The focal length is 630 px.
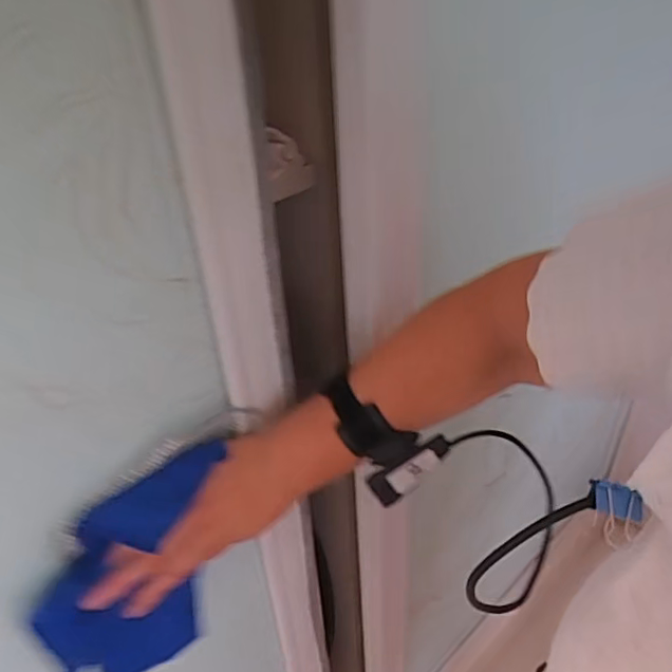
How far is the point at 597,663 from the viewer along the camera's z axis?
10.09 inches

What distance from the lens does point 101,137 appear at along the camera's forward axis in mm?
357

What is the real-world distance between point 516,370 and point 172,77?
0.272m

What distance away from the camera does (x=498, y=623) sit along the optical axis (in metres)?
1.006

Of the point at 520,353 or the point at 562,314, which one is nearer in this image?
the point at 562,314

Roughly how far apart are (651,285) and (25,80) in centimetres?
31.2

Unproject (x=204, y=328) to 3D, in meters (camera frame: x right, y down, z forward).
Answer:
(-0.092, -0.005, 0.457)

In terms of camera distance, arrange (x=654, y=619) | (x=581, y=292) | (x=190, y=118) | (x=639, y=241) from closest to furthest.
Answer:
(x=654, y=619), (x=639, y=241), (x=581, y=292), (x=190, y=118)

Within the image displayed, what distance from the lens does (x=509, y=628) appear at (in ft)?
3.378

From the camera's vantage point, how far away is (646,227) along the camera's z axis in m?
0.283

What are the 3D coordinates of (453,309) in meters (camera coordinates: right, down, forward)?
(0.079, -0.018, 0.416)

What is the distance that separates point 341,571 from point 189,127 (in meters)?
0.642

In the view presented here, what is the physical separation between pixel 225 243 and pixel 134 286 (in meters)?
0.065

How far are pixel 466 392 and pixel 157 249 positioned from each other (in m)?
0.220

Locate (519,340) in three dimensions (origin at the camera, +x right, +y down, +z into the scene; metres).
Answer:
(0.120, 0.003, 0.402)

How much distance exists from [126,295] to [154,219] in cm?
5.1

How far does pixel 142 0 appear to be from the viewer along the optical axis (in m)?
0.330

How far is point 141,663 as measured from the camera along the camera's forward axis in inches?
19.83

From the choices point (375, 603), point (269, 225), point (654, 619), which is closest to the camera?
point (654, 619)

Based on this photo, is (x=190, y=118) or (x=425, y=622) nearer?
(x=190, y=118)

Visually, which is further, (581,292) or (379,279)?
(379,279)

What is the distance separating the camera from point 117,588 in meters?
0.470

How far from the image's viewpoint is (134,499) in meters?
0.445
